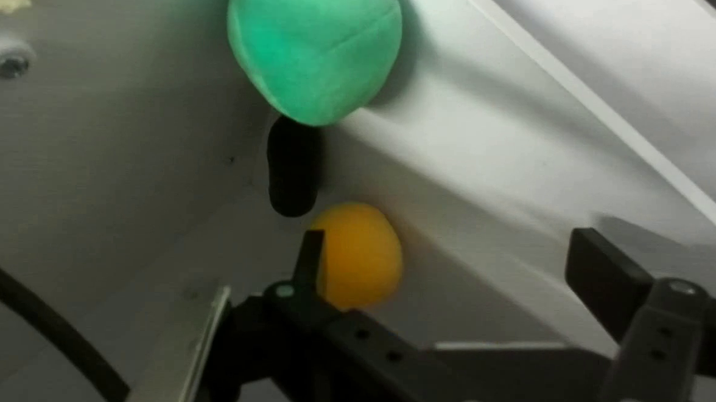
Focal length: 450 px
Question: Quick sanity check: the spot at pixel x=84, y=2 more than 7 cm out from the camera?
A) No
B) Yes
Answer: B) Yes

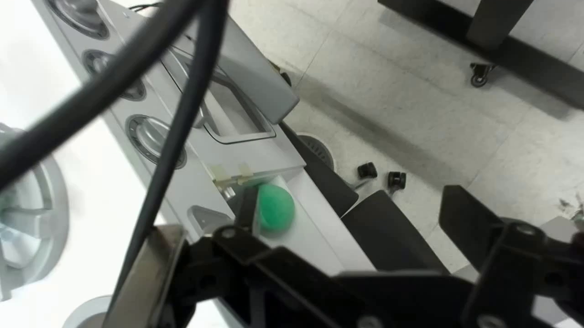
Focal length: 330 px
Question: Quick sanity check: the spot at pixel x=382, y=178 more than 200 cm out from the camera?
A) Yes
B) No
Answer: B) No

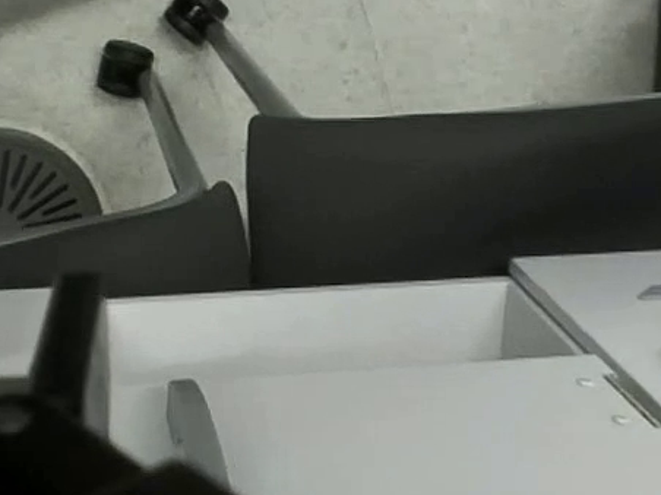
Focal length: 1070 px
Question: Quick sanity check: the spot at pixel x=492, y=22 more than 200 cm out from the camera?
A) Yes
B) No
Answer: B) No

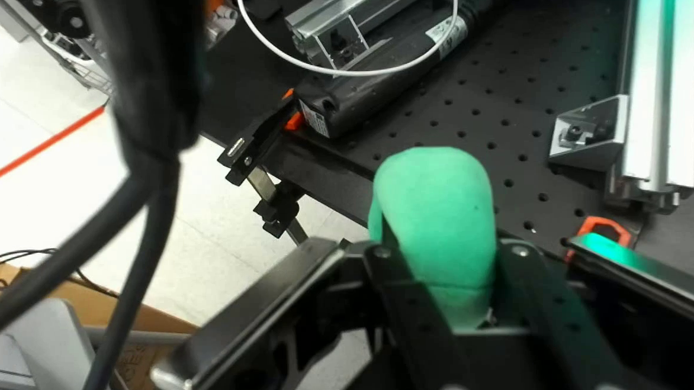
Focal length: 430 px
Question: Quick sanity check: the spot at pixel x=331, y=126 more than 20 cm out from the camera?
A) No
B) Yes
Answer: B) Yes

